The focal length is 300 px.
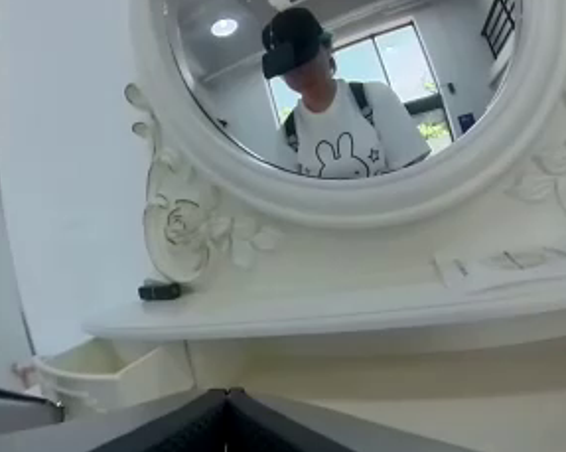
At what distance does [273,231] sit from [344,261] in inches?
3.30

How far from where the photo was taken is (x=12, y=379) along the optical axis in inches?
24.01

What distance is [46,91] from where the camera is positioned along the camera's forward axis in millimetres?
529

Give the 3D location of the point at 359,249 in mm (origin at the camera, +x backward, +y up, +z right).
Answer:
(-301, -24, 78)

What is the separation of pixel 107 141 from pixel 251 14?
0.31 meters

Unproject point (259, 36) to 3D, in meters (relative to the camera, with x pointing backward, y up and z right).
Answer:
(-0.351, 0.246, -0.024)

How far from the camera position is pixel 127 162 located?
43.6 centimetres

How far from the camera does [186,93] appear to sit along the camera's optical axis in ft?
1.16

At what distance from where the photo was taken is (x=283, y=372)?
304 mm

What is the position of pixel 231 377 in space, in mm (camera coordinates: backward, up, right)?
(-301, -167, -53)

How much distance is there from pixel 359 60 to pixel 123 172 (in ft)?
1.27

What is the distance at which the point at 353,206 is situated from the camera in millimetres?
285

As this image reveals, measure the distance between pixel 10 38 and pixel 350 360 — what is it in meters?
1.22

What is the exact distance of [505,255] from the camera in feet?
0.74

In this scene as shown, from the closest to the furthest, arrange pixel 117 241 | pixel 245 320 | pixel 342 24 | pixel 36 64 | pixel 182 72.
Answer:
pixel 245 320
pixel 342 24
pixel 182 72
pixel 117 241
pixel 36 64

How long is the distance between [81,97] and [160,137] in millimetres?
274

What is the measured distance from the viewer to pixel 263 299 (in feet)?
1.10

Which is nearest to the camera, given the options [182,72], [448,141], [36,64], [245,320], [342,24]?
[245,320]

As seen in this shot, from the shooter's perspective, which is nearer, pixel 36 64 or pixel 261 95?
pixel 261 95

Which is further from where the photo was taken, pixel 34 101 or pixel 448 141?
pixel 34 101

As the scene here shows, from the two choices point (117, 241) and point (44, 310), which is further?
point (44, 310)

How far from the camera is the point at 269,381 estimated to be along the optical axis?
29.0 cm

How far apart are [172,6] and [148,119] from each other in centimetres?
18.4
